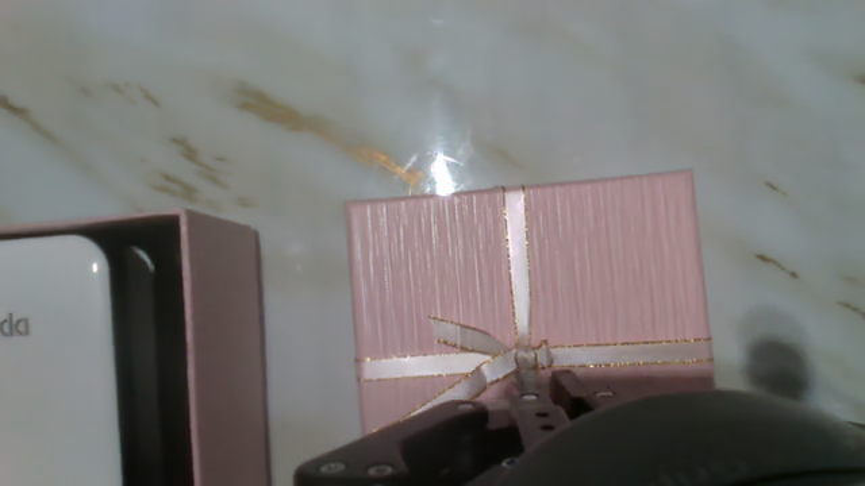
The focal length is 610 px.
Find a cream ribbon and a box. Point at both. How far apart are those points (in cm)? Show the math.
Cream ribbon: at (488, 362), depth ≈ 25.9 cm
Box: at (569, 258), depth ≈ 26.1 cm
Offset in the image plane ≈ 5.6 cm
Depth offset = 26.1 − 25.9 = 0.2 cm
Distance = √(offset in the image plane² + depth offset²) = √(5.6² + 0.2²) = 5.6 cm
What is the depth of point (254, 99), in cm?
30.3
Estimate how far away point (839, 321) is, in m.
0.287
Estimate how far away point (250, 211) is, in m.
0.301
